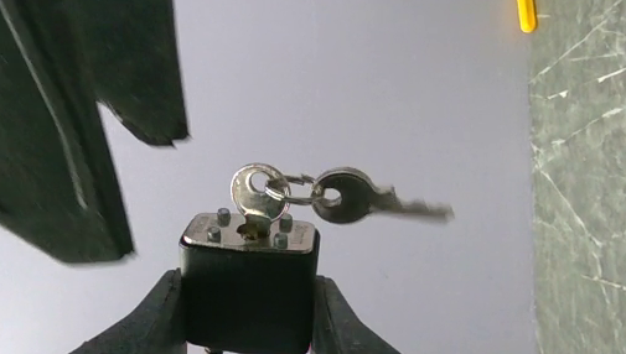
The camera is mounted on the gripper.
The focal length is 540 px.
(1) Could you estimate how far point [362, 46] is from the camera?
[A] 114 cm
[B] 78 cm
Solution: [B] 78 cm
(2) Now find how far point [560, 140] is from point [427, 342].
[A] 20 cm
[B] 33 cm
[C] 12 cm
Solution: [B] 33 cm
(3) How far is point [474, 337] from me, looking through this camera?
[A] 256 cm
[B] 77 cm
[C] 140 cm
Solution: [B] 77 cm
(4) Let me check the distance from point [212, 232] to point [474, 337].
[A] 41 cm
[B] 73 cm
[C] 23 cm
Solution: [B] 73 cm
(5) What's the distance to point [476, 64] from the camera position?
[A] 159 cm
[B] 78 cm
[C] 39 cm
Solution: [B] 78 cm
